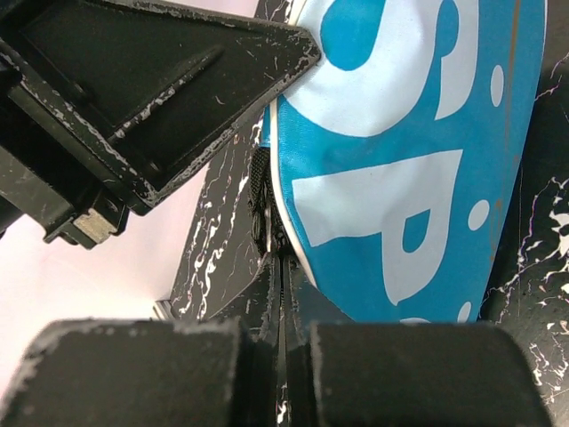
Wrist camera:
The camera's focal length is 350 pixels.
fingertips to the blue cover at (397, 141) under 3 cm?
No
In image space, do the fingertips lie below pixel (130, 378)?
No
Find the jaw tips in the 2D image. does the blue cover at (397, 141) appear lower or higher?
Higher
